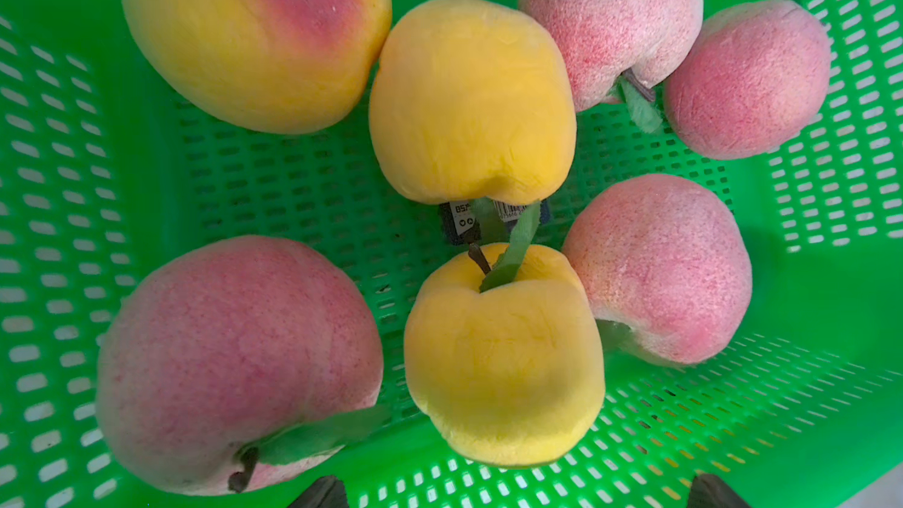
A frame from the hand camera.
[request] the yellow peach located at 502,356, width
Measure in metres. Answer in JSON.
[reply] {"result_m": 0.062}
